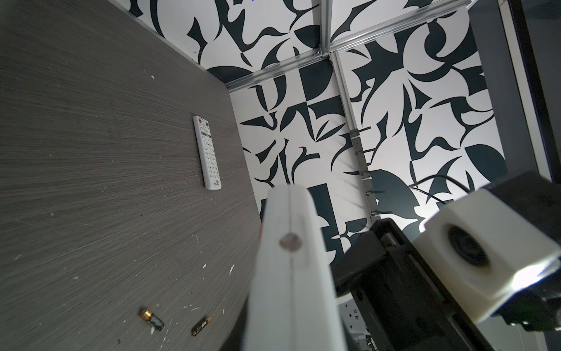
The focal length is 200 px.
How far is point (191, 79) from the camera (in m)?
0.554
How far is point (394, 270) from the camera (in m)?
0.140
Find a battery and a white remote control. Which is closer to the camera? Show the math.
Battery: pixel (145, 313), depth ≈ 27.6 cm
White remote control: pixel (213, 184), depth ≈ 49.3 cm
Compare the depths: 27.6 < 49.3
Closer to the camera: battery
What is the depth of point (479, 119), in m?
0.715
